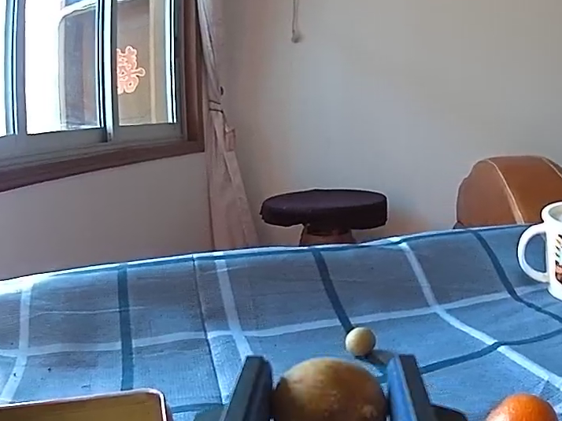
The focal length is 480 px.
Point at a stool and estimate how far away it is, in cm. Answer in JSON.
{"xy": [324, 212], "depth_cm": 215.5}
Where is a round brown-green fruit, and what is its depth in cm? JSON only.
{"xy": [330, 406], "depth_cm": 10.7}
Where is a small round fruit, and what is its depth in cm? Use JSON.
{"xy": [360, 341], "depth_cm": 40.9}
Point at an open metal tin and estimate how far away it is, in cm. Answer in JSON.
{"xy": [42, 419], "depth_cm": 24.5}
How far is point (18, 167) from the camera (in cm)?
121.7
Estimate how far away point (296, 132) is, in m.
2.645
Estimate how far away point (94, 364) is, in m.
0.377
